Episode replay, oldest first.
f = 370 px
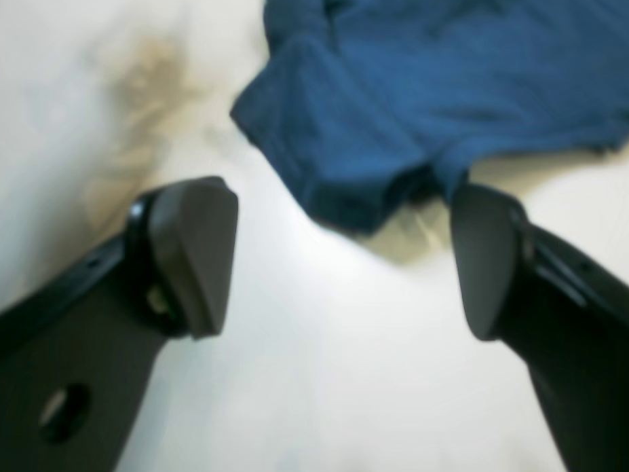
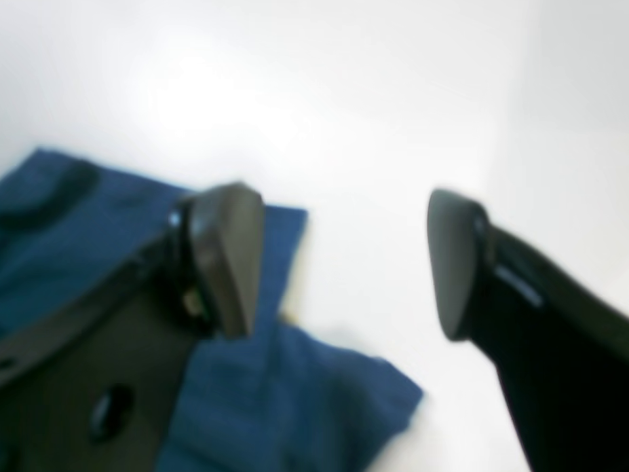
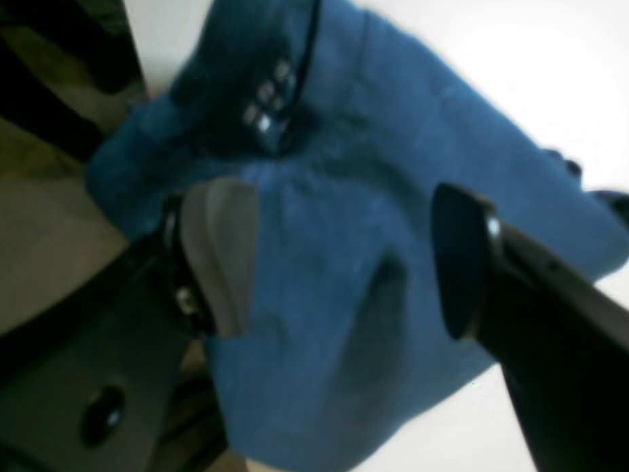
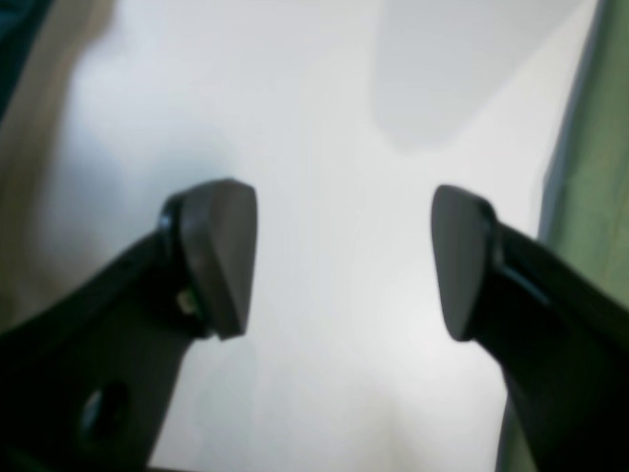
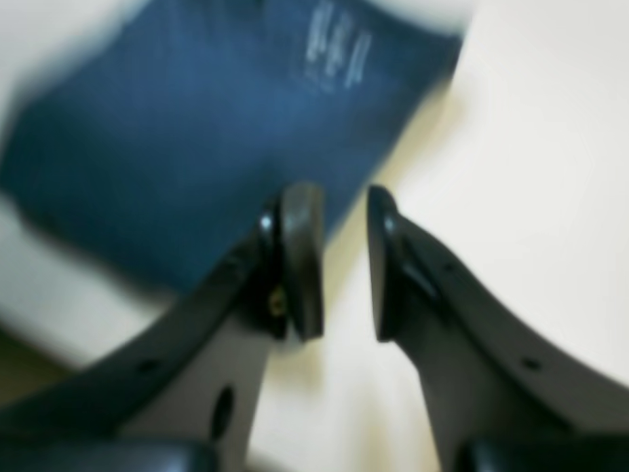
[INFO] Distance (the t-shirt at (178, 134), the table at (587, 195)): 22.9 cm
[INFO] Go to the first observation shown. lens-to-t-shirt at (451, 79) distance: 25.3 cm
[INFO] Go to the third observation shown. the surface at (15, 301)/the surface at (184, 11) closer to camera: the surface at (184, 11)
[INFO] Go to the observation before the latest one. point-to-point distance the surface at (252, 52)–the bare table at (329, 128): 6.4 cm
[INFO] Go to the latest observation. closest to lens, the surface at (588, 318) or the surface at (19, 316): the surface at (588, 318)
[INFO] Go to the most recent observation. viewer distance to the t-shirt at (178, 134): 21.5 cm
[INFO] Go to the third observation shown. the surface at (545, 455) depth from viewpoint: 6.6 cm
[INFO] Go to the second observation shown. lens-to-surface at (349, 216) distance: 22.1 cm
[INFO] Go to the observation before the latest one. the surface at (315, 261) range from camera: 22.2 cm
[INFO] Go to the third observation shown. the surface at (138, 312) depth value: 7.3 cm
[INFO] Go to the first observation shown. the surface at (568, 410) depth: 6.2 cm
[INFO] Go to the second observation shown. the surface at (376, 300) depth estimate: 21.2 cm
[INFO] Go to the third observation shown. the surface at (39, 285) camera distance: 108.6 cm
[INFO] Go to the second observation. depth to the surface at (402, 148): 23.2 cm
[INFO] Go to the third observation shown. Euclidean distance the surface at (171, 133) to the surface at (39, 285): 115.0 cm
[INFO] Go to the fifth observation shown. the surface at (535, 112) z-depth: 20.0 cm
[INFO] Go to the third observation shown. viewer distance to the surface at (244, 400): 16.0 cm
